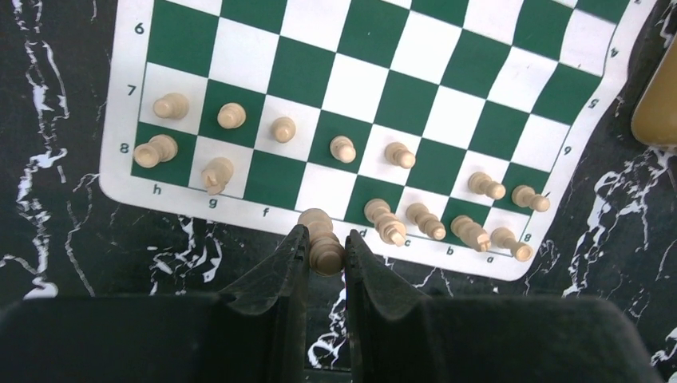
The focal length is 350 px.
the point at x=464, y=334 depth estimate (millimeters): 31
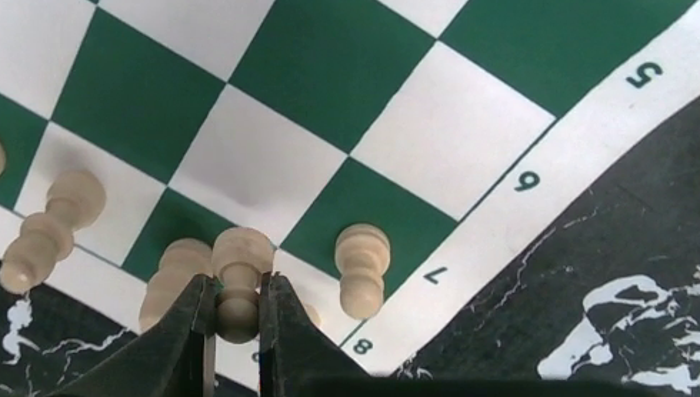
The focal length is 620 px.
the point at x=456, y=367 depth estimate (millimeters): 206
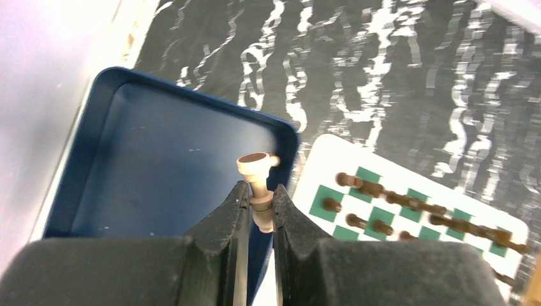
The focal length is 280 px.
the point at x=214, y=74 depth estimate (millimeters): 294
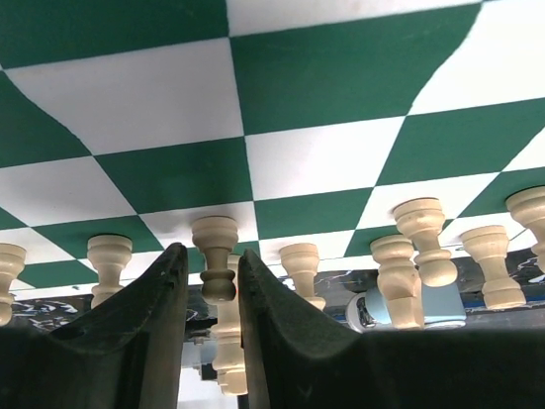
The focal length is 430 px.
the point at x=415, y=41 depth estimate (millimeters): 77
